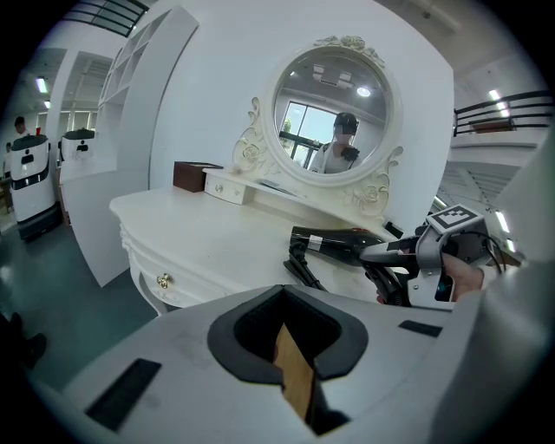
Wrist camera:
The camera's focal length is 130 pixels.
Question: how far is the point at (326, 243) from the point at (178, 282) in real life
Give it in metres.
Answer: 0.33 m

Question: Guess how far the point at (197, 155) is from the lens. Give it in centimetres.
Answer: 55 cm

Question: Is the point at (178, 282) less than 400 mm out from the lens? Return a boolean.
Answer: True

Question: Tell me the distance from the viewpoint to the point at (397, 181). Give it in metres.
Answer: 0.43 m

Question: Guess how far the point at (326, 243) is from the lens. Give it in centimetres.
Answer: 26 cm

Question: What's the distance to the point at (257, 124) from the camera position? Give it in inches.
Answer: 17 in

